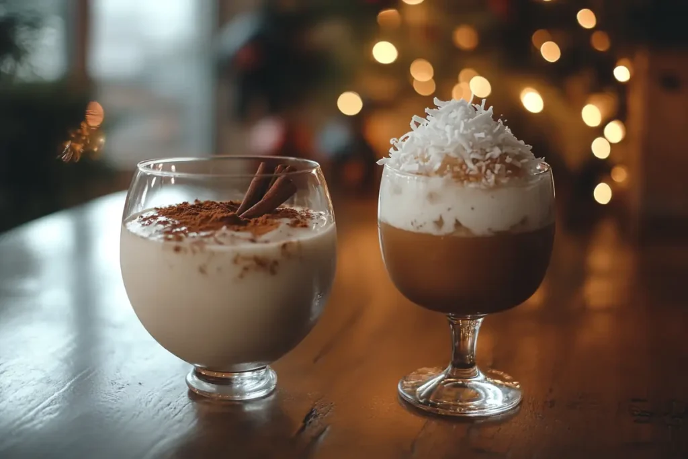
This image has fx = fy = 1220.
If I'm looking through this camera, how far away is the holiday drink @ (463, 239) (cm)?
59.1 cm.
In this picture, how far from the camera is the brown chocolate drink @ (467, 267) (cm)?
59.5 cm.
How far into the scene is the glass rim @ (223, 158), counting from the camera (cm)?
65.3 cm.
